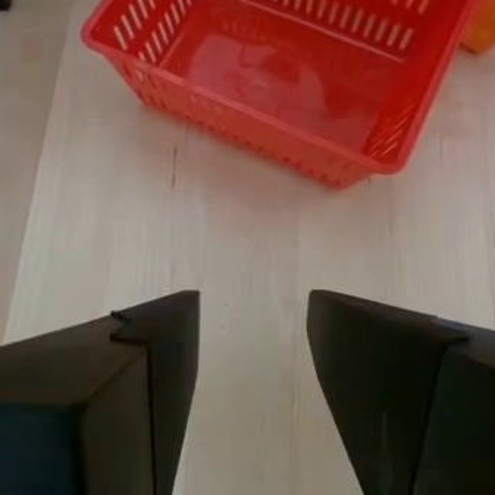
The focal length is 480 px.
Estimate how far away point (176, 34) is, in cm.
28.5
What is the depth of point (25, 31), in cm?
29.5
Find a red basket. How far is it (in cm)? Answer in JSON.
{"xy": [288, 62], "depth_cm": 27.8}
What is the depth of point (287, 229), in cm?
24.8
